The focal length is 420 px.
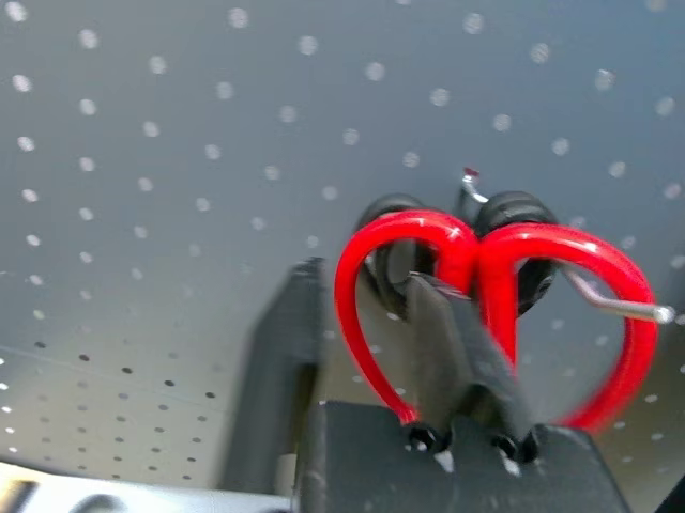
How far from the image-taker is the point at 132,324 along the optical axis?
20.5 cm

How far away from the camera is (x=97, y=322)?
20.6 centimetres

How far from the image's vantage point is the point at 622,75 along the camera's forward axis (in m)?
0.130

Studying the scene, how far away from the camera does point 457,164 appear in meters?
0.149

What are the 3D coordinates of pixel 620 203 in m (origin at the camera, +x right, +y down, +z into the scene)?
(0.103, -0.021, 0.154)

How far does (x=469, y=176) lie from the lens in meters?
0.151

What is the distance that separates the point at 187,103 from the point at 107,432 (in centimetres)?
21.8

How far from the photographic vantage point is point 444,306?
0.317 feet

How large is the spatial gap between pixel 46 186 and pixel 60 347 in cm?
9.7

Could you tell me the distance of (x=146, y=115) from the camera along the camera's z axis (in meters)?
0.147

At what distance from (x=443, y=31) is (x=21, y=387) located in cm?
27.9

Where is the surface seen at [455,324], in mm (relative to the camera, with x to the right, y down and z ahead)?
(24, 14, 89)

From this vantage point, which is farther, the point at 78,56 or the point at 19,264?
the point at 19,264

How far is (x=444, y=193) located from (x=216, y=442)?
8.05 inches

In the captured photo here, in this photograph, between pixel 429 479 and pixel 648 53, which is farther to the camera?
pixel 648 53

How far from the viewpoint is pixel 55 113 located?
0.487ft

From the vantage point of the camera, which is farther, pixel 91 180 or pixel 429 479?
pixel 91 180
